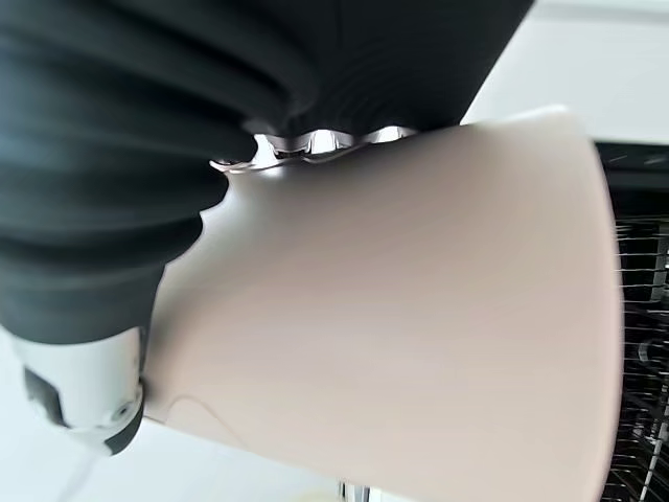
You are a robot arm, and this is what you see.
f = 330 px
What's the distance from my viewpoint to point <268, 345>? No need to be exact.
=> 3 inches.
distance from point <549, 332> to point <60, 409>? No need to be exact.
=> 4 inches.
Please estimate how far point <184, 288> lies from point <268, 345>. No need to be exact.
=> 1 inch.
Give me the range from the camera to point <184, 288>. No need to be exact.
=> 4 inches.
